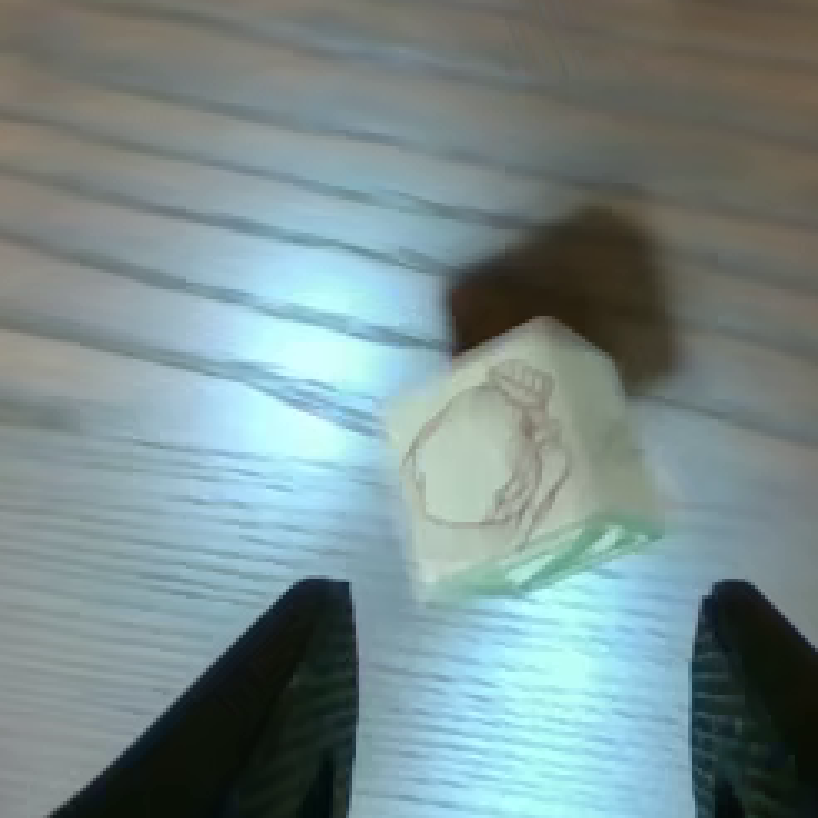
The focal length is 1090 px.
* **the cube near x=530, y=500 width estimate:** 0.037 m
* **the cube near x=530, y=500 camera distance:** 0.152 m
